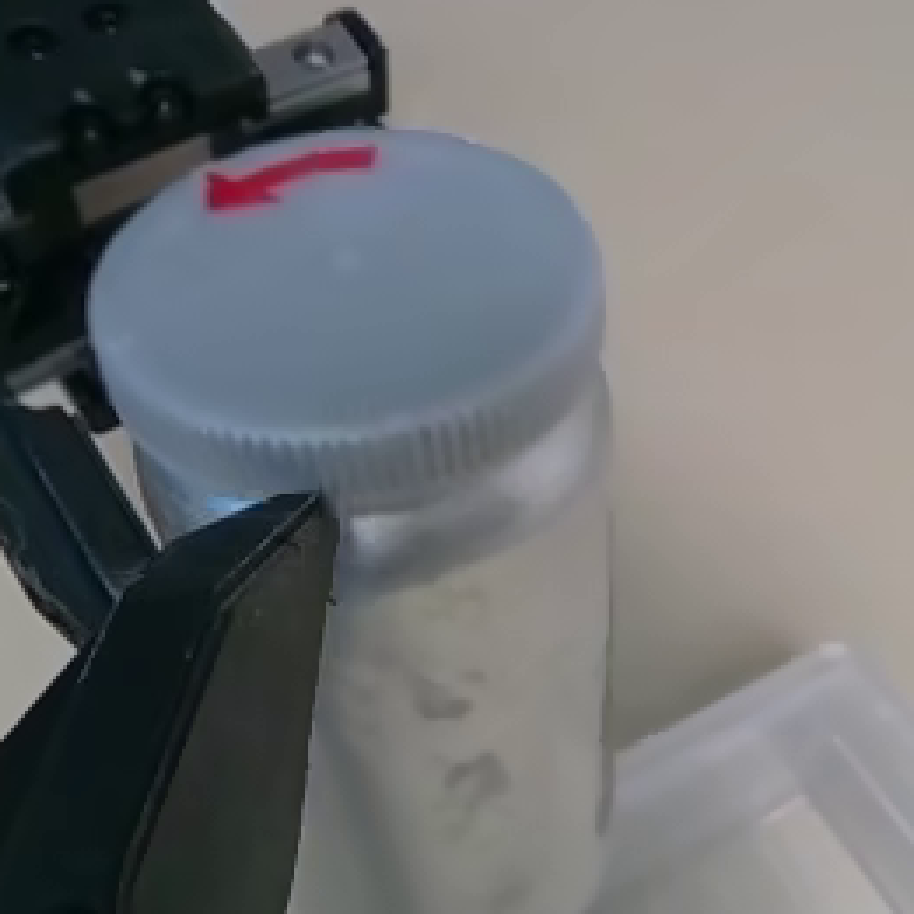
Let's figure out how wide the grey cap is.
Roughly 0.054 m

